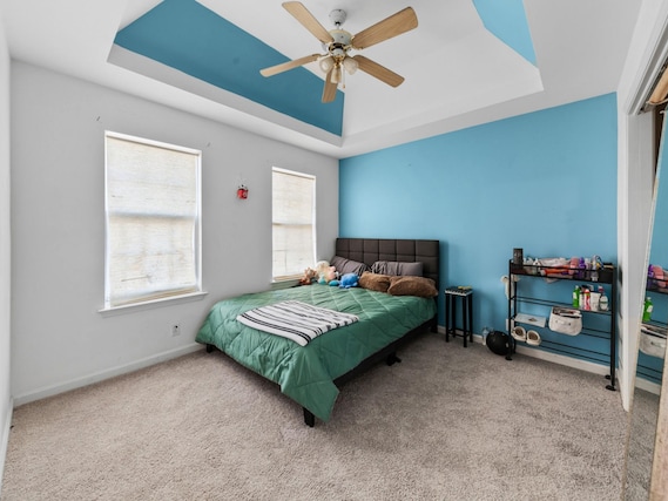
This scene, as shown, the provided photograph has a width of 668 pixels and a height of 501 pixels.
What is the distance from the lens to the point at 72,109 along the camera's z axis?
7.57 feet

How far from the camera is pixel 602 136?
2.74 m

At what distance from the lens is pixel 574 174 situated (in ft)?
9.46

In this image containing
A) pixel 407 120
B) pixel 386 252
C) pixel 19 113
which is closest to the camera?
pixel 19 113

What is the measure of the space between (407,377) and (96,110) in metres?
3.54

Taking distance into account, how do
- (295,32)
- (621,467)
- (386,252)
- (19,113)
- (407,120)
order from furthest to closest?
(386,252)
(407,120)
(295,32)
(19,113)
(621,467)

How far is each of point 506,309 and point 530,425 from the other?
151cm

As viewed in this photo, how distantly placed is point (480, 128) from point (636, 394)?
307 centimetres

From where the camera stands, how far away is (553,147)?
9.81 feet

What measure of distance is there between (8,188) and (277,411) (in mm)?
2442

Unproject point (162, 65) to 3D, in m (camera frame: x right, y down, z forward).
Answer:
(-1.45, -1.56, 2.43)

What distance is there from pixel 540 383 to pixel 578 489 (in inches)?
46.4

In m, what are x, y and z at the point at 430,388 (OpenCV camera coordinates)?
(0.79, 1.15, 2.45)

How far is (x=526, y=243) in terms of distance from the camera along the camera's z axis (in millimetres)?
3169

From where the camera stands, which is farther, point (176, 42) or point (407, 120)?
point (407, 120)

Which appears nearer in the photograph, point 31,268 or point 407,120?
point 31,268

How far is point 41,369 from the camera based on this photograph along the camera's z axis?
2192 millimetres

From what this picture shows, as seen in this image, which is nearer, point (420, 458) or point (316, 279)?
point (420, 458)

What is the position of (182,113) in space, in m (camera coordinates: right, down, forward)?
(-1.57, -1.41, 2.97)

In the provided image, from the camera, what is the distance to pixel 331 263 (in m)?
4.65

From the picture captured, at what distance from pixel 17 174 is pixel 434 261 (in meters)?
4.01

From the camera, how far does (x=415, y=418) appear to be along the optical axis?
205cm

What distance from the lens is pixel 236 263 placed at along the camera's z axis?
3.48m
